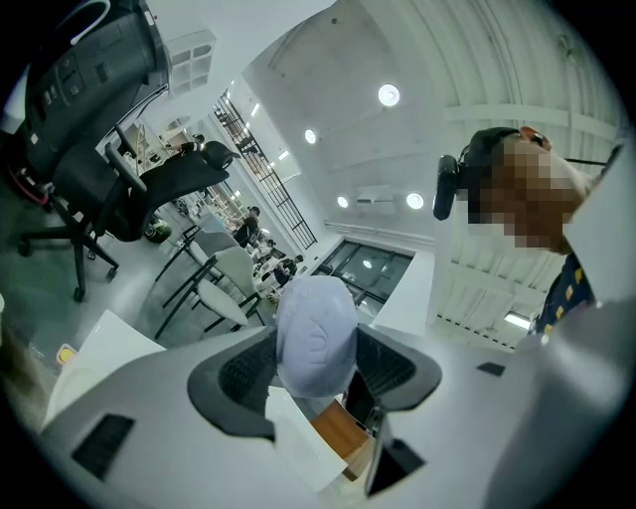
farther from camera (the soap located at [315, 333] vs the spot at [405, 281]) ... The spot at [405, 281]
farther item, the spot at [192, 242] vs the spot at [241, 195] ... The spot at [241, 195]
the spot at [326, 236] depth from viewpoint ... 7.4 meters
